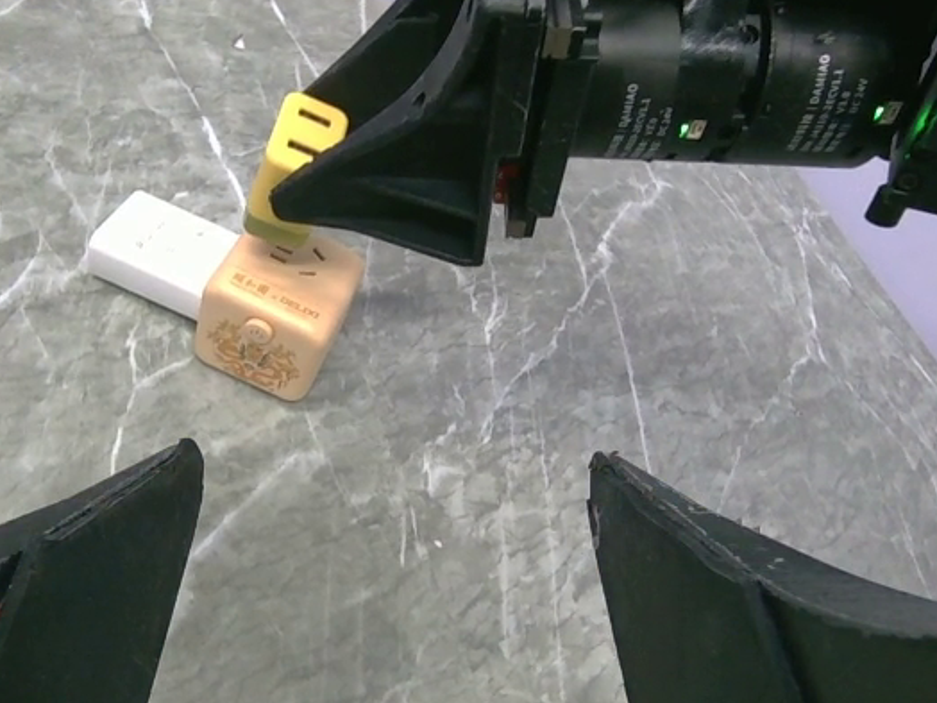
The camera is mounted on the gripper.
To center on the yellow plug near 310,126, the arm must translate left.
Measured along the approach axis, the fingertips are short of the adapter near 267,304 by 129 mm.
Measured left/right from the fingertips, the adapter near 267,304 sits 60 mm to the left.
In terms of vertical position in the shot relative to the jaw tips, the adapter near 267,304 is further up.
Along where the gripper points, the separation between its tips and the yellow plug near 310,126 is 159 mm.
